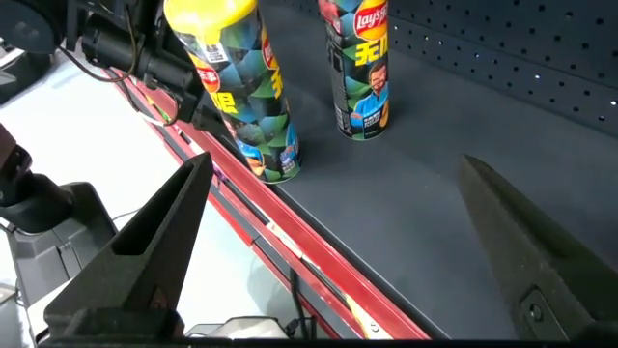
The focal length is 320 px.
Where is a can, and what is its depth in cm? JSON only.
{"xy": [354, 17], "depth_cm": 26.0}
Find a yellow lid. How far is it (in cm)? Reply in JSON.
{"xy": [198, 17], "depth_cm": 20.7}
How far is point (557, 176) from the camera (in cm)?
32.6
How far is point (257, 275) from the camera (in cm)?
131.7
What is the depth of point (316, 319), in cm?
110.1
